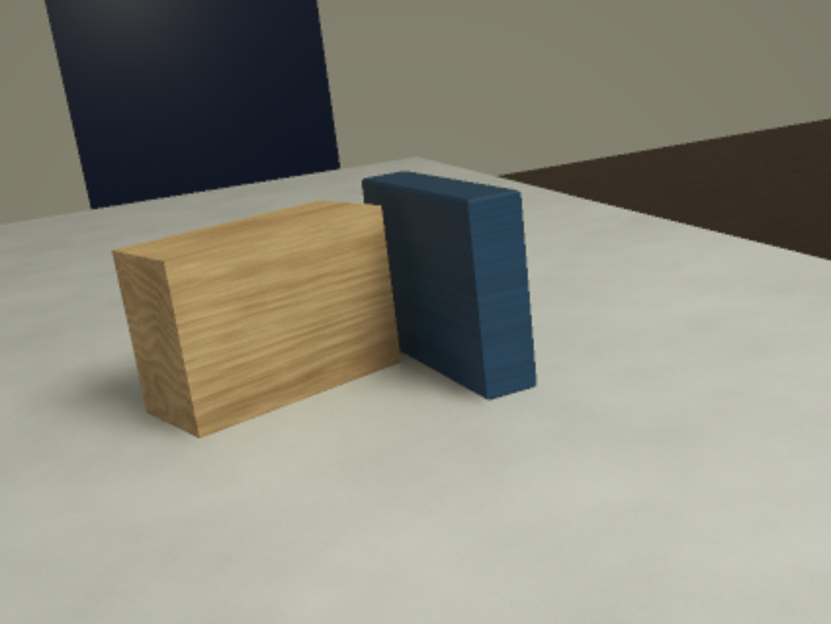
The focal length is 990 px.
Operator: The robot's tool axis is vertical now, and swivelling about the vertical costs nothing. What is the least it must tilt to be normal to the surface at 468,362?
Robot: 90 deg
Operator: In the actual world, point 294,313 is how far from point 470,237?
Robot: 6 centimeters
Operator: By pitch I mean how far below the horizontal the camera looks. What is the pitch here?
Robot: 16 deg
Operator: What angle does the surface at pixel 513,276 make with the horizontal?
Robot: 90 deg
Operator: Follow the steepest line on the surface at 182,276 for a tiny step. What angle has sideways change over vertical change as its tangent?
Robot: 0 deg
